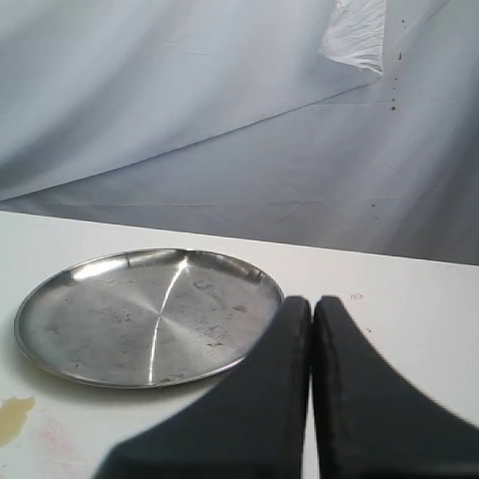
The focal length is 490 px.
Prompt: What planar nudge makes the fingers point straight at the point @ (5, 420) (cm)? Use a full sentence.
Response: Aiming the tool tip at the point @ (5, 420) without moving forward requires 22.8 centimeters to the left and 20.2 centimeters down.

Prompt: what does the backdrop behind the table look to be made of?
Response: fabric or plastic sheeting

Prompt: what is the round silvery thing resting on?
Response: it's resting on a white tabletop.

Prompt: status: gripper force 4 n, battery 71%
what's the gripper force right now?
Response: the gripper force is 4 n.

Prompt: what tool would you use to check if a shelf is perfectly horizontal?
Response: a spirit level

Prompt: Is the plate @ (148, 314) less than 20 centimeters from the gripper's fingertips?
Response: no

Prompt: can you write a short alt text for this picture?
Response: a robot gripper faces a round, shiny tray on a white table with a pale sheet hanging behind it.

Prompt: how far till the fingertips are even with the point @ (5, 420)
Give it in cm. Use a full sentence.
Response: Projected onto the approach axis, the distance from the fingertips to the point @ (5, 420) comes to 20.3 centimeters.

